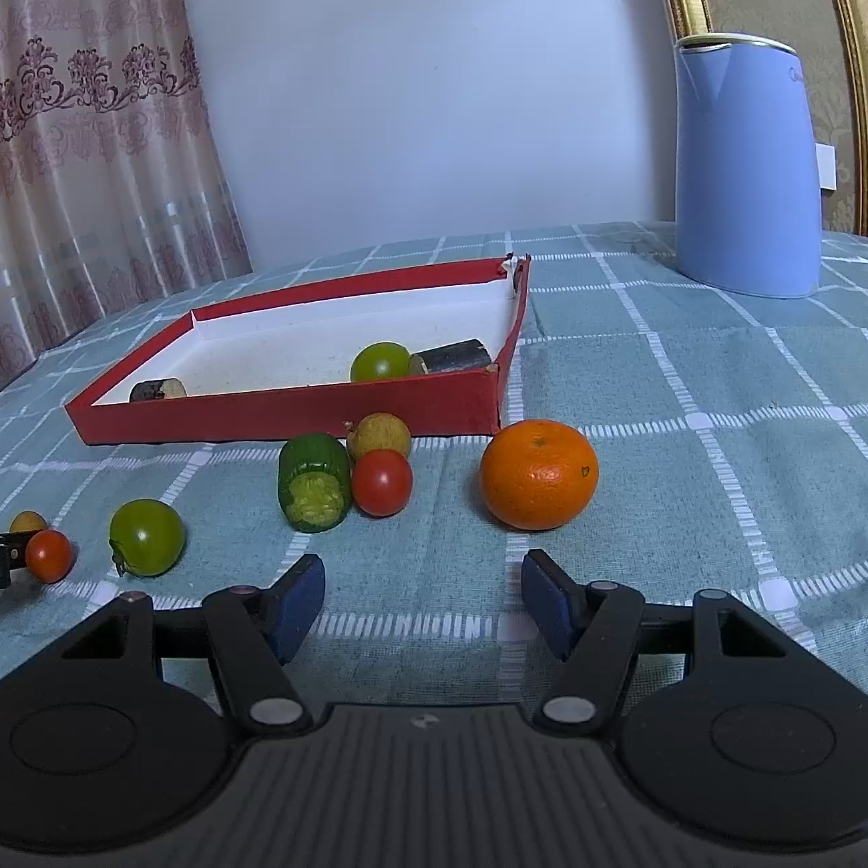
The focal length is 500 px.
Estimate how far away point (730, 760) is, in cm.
4.1
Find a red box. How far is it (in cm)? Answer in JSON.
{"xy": [260, 366], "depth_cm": 35.6}
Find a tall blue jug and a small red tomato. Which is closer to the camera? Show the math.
Tall blue jug: at (746, 197), depth ≈ 29.7 cm
Small red tomato: at (382, 480), depth ≈ 19.2 cm
Depths: 19.2 < 29.7
Closer to the camera: small red tomato
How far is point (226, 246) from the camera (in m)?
1.314
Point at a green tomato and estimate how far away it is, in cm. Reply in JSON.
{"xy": [145, 529], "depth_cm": 18.1}
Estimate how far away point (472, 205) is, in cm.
102.9
